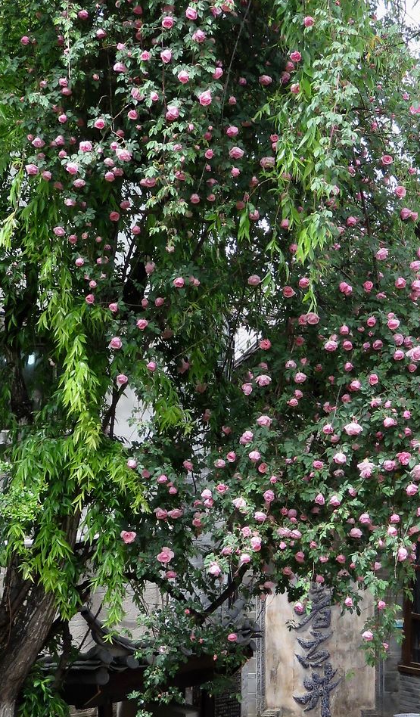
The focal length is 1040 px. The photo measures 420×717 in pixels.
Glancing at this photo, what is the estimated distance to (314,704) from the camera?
12.2m

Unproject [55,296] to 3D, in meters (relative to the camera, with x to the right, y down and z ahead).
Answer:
(-1.15, -0.46, 7.92)

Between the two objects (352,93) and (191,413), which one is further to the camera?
(191,413)

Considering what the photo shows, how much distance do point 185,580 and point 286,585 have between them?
89 cm

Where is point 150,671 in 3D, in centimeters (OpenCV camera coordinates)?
(-48, 250, 825)

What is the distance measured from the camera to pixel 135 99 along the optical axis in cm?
743

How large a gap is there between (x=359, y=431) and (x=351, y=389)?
0.60 metres

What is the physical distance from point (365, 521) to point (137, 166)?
3198 mm

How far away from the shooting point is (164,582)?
8.23m

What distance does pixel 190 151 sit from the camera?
7200mm

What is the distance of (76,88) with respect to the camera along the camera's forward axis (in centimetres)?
798

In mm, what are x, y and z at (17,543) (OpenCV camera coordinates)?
(-1452, 1404, 7933)

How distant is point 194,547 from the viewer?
27.8ft

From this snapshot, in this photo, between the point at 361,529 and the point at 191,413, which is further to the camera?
the point at 191,413

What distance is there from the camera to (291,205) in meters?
7.37

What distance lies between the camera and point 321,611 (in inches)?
479

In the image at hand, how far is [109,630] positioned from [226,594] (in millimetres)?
1817

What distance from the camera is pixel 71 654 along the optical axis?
9.09 m

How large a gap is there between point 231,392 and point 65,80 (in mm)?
2828

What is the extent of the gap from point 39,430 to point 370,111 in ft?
11.8
